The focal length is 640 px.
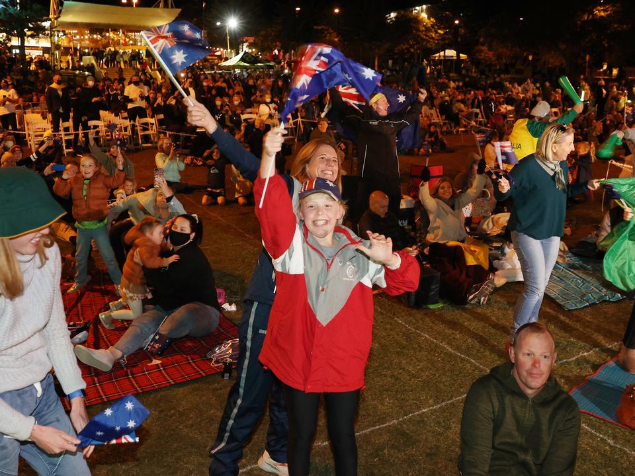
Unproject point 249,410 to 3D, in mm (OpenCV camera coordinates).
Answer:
(-383, 964, 3607)

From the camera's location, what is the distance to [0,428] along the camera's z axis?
2.36 meters

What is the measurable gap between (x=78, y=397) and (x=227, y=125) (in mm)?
15441

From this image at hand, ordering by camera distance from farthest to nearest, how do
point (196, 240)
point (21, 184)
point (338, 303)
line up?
point (196, 240) → point (338, 303) → point (21, 184)

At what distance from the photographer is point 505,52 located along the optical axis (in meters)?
46.4

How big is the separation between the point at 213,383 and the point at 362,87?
2786 millimetres

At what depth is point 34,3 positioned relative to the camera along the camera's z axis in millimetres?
55094

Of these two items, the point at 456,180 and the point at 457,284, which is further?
the point at 456,180

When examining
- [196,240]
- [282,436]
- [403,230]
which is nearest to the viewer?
[282,436]

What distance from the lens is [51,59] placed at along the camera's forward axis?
38.2 meters

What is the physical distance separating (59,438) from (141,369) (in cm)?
321

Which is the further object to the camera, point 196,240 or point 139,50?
point 139,50

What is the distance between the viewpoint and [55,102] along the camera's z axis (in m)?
17.3

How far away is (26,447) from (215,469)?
1.28 meters

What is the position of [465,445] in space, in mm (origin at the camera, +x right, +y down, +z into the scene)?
(742, 1037, 3223)

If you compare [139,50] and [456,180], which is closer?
[456,180]

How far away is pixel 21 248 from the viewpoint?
245 cm

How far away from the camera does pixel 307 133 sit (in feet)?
60.0

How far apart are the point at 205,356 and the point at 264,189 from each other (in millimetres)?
3233

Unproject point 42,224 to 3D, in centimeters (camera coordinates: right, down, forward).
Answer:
(-102, -5, 240)

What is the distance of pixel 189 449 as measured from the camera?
4.44 m

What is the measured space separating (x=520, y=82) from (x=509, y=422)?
141 ft

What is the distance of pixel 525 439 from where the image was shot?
3.28m
